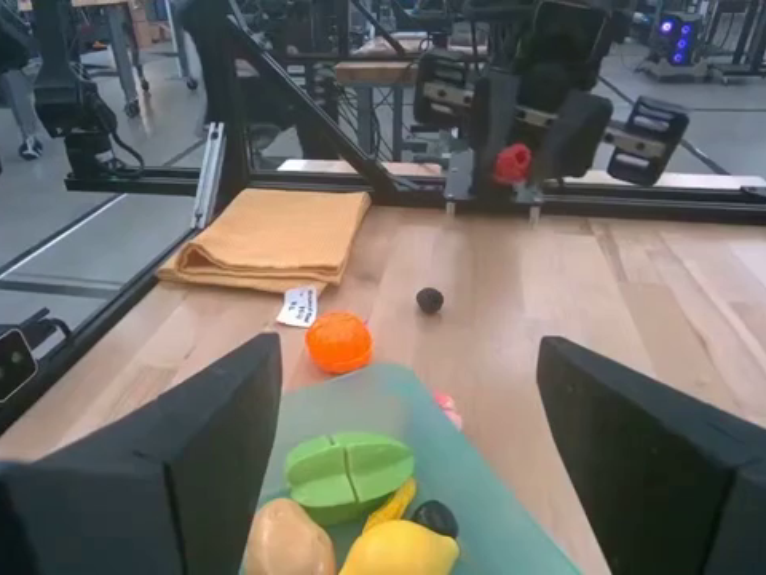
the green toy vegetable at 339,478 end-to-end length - 7.3 cm
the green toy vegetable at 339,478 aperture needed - 4.7 cm
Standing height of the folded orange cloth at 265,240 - 3.0 cm
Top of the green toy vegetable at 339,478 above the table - 4.4 cm
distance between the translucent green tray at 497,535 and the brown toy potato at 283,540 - 10.6 cm
